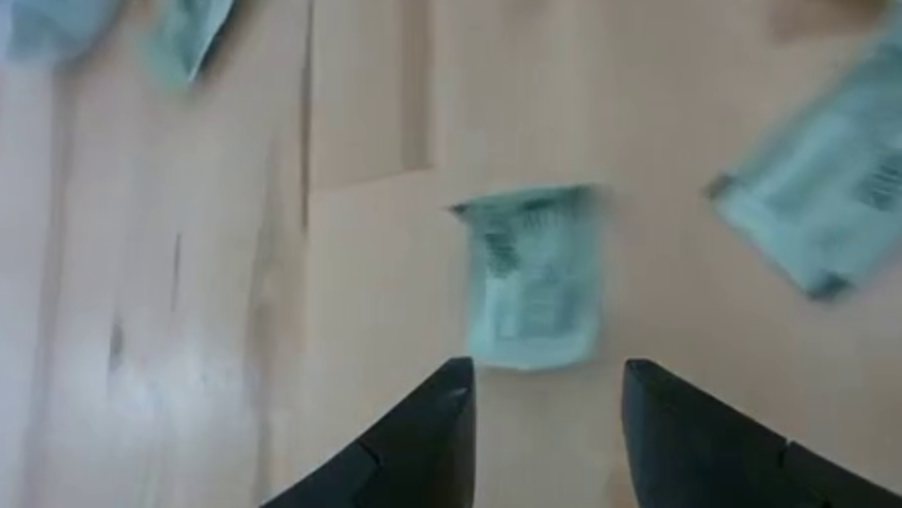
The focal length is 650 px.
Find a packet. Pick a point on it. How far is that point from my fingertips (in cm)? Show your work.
Where the fingertips would meet: at (551, 387), depth ≈ 11.0 cm
Packet: at (533, 277), depth ≈ 15.7 cm
Ahead = object depth - fingertip depth = 15.7 - 11.0 = 4.7 cm
Right of the fingertips ≈ 0.0 cm
Down from the fingertips ≈ -1.8 cm
Distance = sqrt(ahead^2 + right^2 + down^2) = sqrt(4.7^2 + 0.0^2 + (-1.8)^2) = 5.0 cm
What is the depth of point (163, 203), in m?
0.224
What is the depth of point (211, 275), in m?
0.208
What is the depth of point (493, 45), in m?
0.176
